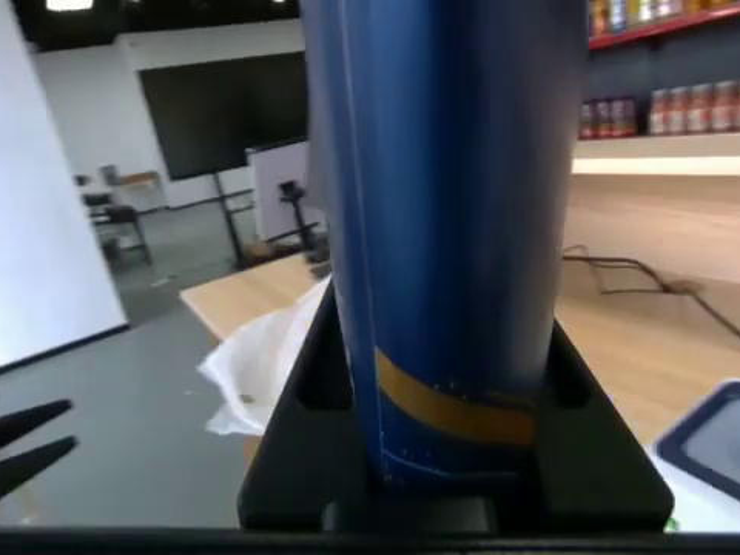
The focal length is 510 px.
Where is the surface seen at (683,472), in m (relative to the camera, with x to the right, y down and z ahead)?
(0.171, 0.107, 0.266)

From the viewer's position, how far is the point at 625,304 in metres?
0.592

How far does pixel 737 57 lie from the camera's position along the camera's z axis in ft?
5.939

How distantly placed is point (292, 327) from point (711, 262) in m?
0.517

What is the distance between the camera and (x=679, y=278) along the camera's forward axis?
2.050 feet

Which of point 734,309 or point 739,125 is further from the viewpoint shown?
point 739,125

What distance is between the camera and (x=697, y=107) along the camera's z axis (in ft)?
5.827

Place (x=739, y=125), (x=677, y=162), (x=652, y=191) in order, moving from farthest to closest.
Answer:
(x=739, y=125) → (x=652, y=191) → (x=677, y=162)

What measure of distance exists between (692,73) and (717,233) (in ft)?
5.827

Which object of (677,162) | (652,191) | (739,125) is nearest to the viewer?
(677,162)

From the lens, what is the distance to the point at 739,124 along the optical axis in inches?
67.31

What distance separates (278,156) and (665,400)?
1241mm

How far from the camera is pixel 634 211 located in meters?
0.665

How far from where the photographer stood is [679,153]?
0.543 m

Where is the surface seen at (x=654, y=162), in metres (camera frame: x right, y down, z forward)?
(0.319, -0.129, 0.549)

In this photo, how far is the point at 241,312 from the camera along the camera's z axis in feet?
2.869

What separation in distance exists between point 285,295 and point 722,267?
2.188 ft

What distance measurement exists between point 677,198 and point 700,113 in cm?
151.4

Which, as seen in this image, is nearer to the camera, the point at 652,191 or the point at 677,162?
the point at 677,162

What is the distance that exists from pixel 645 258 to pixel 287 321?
0.487 m

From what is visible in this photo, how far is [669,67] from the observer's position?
1.987m

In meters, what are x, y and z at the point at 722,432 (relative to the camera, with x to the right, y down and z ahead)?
(0.203, 0.089, 0.280)
